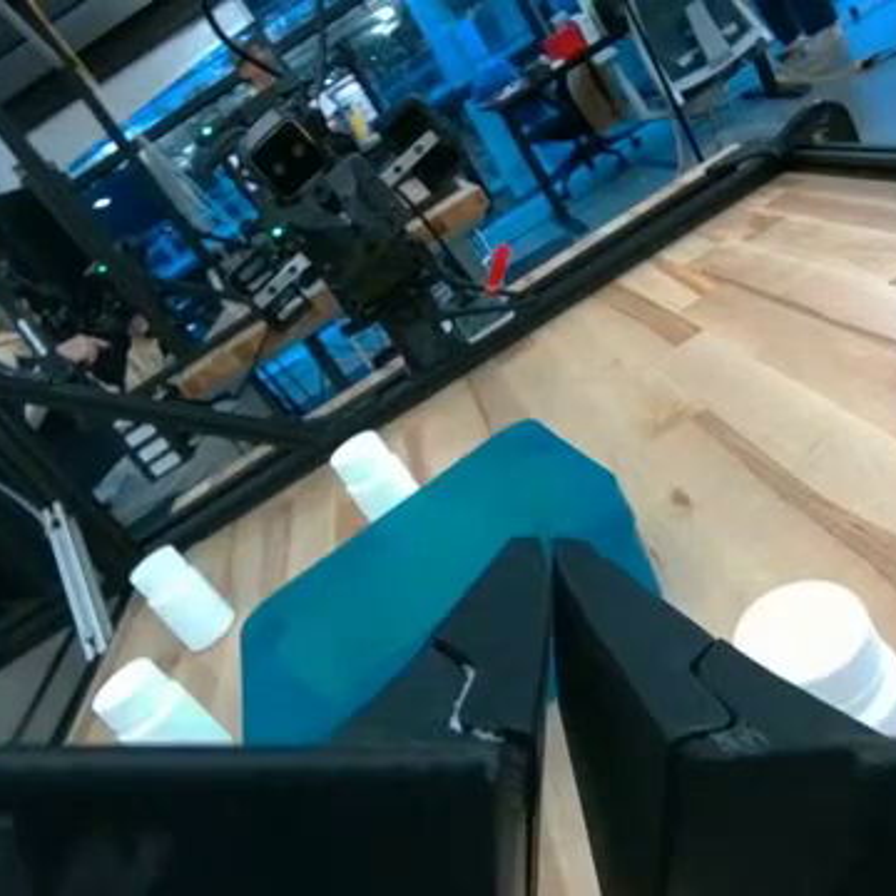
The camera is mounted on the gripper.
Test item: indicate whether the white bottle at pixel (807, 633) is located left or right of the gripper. Right.
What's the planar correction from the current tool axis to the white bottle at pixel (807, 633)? 7.4 centimetres to the right / 6.6 centimetres down.
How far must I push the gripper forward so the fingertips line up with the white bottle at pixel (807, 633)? 8.7 centimetres.
